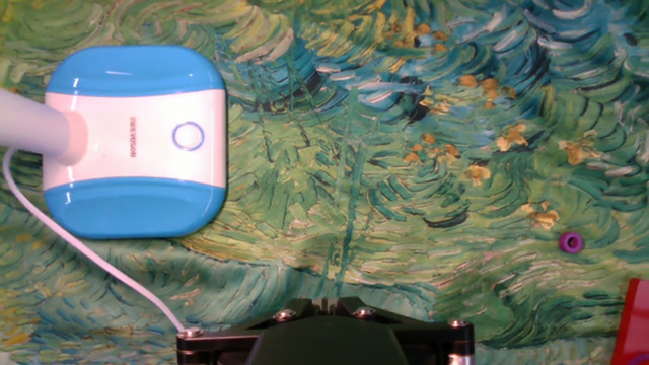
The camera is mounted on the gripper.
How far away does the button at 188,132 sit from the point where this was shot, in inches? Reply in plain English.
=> In camera coordinates, the button at 188,132 has a depth of 15.8 inches.
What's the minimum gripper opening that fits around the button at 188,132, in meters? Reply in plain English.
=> Width-wise, the button at 188,132 comes in at 0.026 meters.
